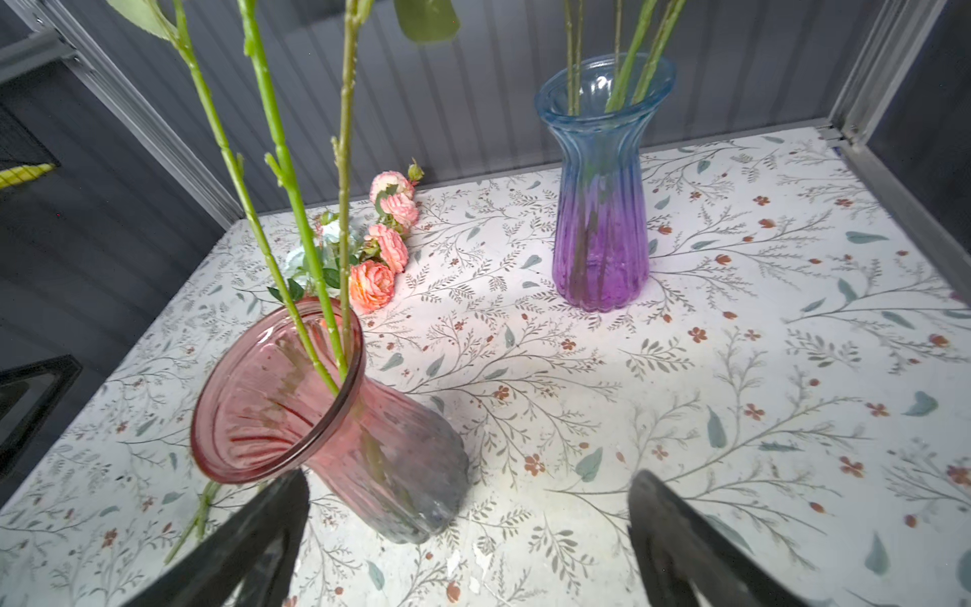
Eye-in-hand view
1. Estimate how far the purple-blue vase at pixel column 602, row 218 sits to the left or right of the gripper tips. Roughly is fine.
126 mm to the right to line up with the purple-blue vase.
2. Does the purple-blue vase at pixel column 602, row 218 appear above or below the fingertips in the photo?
The purple-blue vase at pixel column 602, row 218 appears above the fingertips in the photo.
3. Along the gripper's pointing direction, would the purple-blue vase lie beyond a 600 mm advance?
no
